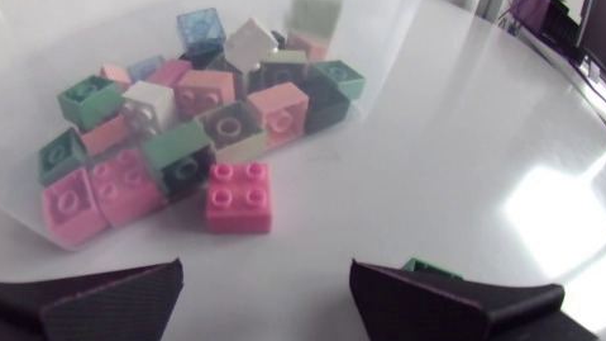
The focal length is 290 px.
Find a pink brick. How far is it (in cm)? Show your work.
Location: (239, 195)
Opposite edges: (238, 164), (238, 232)
Span in the image = 232 - 164 = 68 px
Actual span ≈ 3.5 cm
Distance = focal length · actual span / span in the image = 290 · 3.5 / 68 = 14.9 cm
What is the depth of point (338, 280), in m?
0.13
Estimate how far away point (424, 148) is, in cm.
18.7
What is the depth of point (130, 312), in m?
0.07
